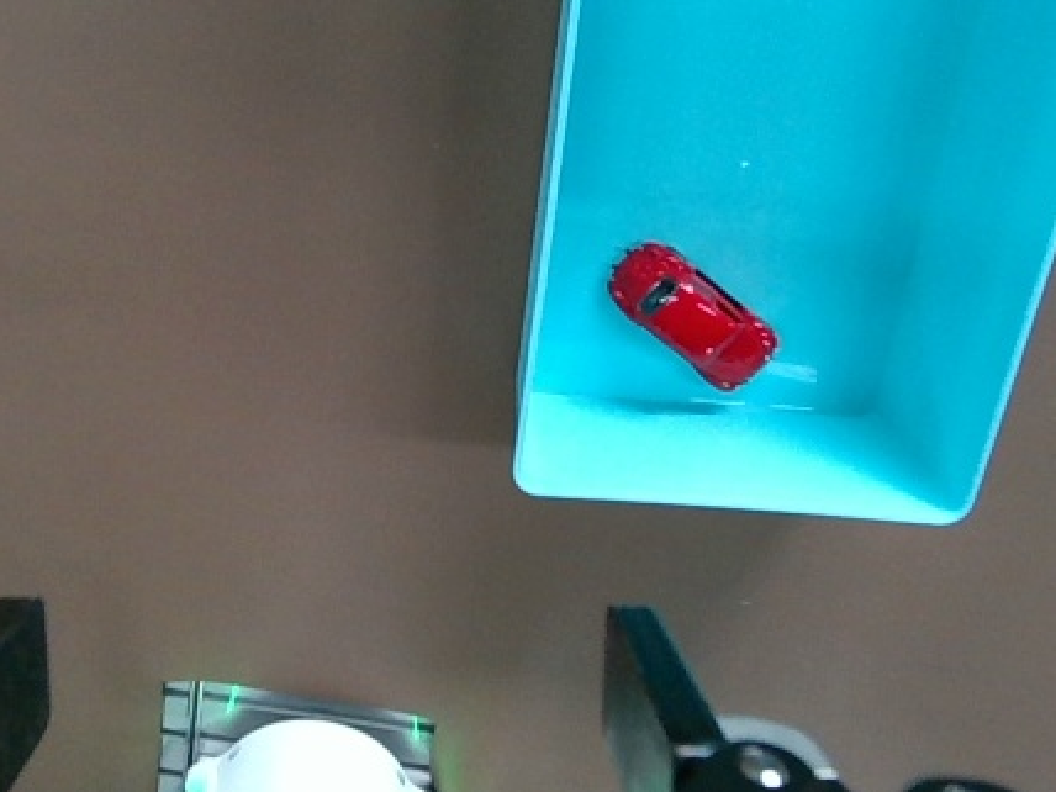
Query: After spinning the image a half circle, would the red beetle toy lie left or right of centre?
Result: Left.
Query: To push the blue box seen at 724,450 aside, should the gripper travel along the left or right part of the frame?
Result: Right.
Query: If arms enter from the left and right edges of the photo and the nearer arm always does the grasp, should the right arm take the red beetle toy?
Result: Yes.
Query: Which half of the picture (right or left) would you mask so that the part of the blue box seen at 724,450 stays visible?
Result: Left.
